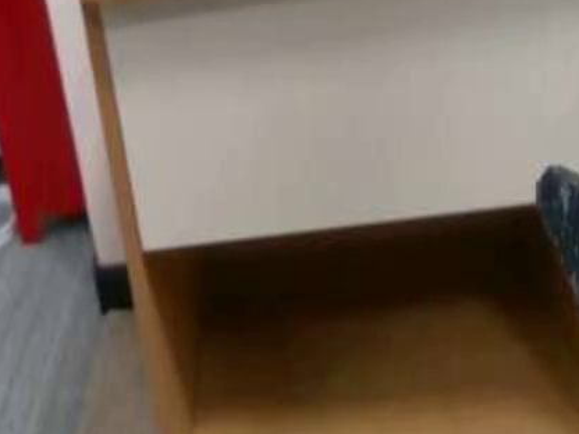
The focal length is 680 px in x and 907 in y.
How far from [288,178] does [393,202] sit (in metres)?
0.074

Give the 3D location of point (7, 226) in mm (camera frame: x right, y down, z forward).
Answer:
(-459, 12, 1057)

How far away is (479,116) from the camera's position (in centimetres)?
46.1

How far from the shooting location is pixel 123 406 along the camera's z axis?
31.14 inches

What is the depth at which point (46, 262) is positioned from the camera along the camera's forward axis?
1004mm

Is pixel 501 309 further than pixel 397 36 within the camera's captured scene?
Yes

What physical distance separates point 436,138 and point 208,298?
1.297 feet

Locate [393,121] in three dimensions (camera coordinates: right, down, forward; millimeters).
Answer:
(66, -48, 460)

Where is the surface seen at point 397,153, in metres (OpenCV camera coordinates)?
(0.070, -0.032, 0.470)

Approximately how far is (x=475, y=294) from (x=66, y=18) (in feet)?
1.689

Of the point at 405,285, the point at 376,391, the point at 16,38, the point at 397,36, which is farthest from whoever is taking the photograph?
the point at 16,38

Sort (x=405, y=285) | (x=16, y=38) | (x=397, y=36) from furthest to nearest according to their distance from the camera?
(x=16, y=38)
(x=405, y=285)
(x=397, y=36)

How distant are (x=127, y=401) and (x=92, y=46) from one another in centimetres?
44.8

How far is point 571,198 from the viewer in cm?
11.7

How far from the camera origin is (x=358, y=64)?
44.1 cm

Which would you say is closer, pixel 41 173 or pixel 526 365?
pixel 526 365

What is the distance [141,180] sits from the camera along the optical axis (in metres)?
0.470

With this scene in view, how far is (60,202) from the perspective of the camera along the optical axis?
40.27 inches

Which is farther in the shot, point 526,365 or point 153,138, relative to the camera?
point 526,365

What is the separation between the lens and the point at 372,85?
0.449 m

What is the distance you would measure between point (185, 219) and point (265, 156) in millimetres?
68

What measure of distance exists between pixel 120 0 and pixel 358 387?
0.394 metres

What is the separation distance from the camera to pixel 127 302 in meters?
0.916
